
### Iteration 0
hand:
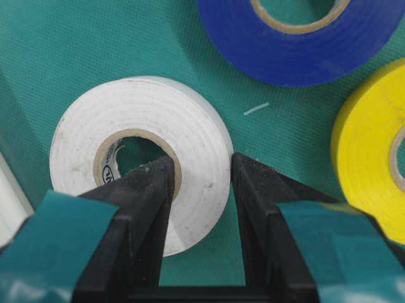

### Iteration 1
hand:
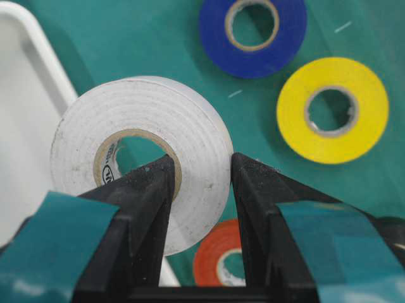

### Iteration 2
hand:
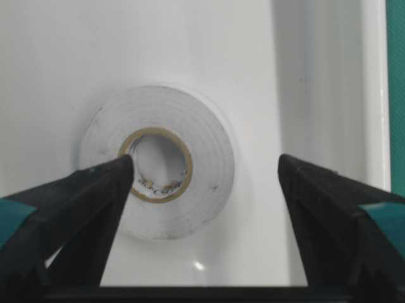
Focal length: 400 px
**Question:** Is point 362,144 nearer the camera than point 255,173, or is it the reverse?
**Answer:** point 362,144

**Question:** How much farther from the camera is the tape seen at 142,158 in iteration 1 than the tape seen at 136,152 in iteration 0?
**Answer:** 14.8 cm

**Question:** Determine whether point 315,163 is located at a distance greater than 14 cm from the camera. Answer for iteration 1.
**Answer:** yes

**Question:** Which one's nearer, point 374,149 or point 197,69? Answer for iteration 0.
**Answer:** point 374,149

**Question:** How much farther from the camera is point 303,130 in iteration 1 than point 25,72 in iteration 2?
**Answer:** 7.3 cm

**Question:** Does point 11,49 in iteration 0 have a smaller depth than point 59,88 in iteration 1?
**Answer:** yes

